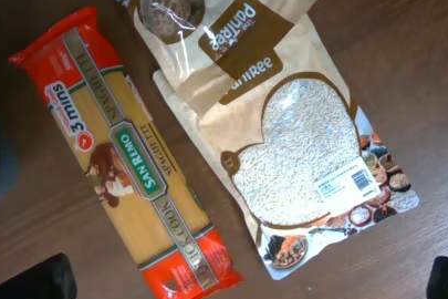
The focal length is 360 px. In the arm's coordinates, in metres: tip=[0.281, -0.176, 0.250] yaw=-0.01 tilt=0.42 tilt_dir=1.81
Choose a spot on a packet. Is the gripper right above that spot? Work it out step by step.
Packet: pixel (70, 61)
Where the gripper would land: (281, 175)
Error right in the picture ≈ -0.203 m
Error up in the picture ≈ 0.107 m
Picture right, in the arm's axes = (cos(yaw), sin(yaw)) = (cos(-0.01), sin(-0.01)) = (1.000, -0.010)
Picture up, in the arm's axes = (-sin(yaw), cos(yaw)) = (0.010, 1.000)
Move = error right · picture right + error up · picture up = -0.203 · (1.000, -0.010) + 0.107 · (0.010, 1.000) = (-0.202, 0.109) m
Goal = tip + move = (0.281, -0.176) + (-0.202, 0.109) = (0.079, -0.067) m
Length of the move = √((-0.202)² + 0.109²) = 0.230 m
Lined up (within 0.02 m)? 0.230 ≥ 0.02, so no
